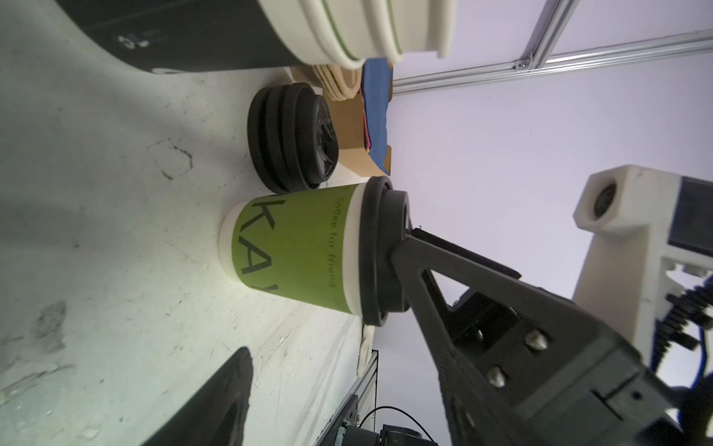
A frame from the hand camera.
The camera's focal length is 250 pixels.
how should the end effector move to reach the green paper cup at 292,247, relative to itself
The green paper cup at 292,247 is 3.3 centimetres left, 1.0 centimetres up and 5.9 centimetres forward.
